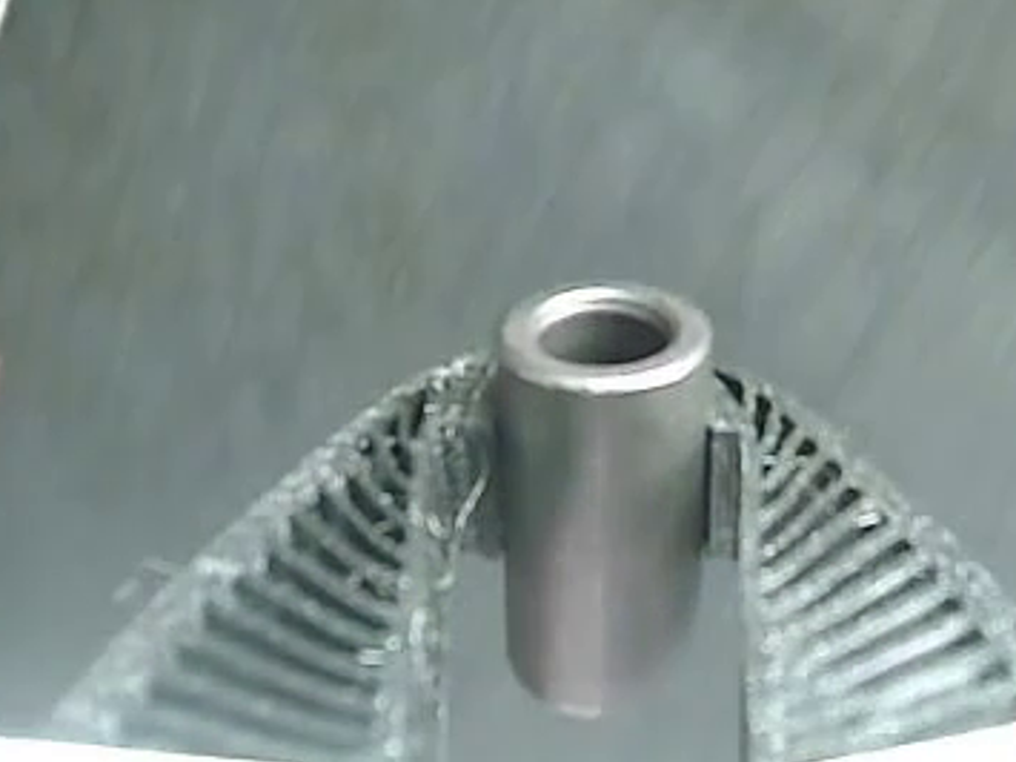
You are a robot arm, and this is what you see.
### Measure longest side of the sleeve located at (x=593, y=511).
4.2 cm.

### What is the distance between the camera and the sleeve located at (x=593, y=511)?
11.7 cm.

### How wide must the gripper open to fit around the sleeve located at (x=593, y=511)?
2.0 cm.

